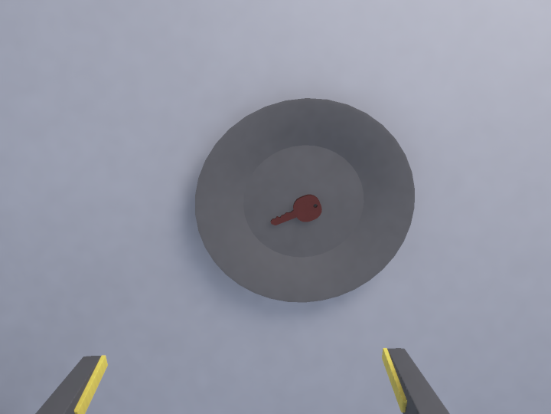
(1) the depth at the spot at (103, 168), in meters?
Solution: I'd estimate 0.370 m.
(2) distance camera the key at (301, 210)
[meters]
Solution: Somewhere near 0.385 m.
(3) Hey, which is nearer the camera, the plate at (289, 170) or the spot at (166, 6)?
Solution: The spot at (166, 6).
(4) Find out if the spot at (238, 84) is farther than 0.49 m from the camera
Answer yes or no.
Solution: no
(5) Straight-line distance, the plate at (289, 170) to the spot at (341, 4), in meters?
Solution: Around 0.142 m, point to point.
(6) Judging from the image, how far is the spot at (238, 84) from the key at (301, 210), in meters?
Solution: The distance is about 0.127 m.
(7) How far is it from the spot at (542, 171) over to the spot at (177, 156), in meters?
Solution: 0.342 m
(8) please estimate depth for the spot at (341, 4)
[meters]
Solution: The spot at (341, 4) sits about 0.324 m away.
